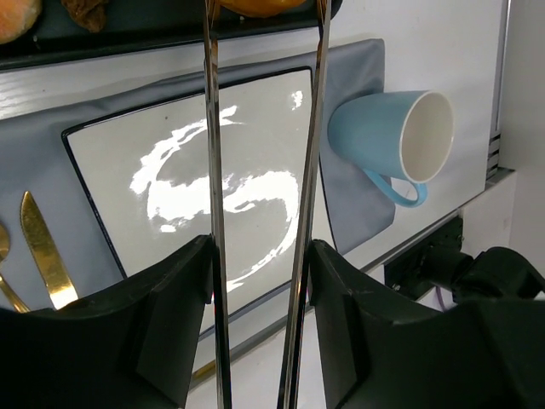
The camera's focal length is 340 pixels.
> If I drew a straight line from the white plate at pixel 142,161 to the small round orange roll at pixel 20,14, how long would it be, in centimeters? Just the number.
10.9
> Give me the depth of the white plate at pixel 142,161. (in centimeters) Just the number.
25.5
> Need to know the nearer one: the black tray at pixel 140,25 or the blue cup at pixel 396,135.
black tray
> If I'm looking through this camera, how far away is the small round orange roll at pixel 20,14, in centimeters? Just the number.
18.5
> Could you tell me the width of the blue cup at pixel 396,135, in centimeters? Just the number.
11.9
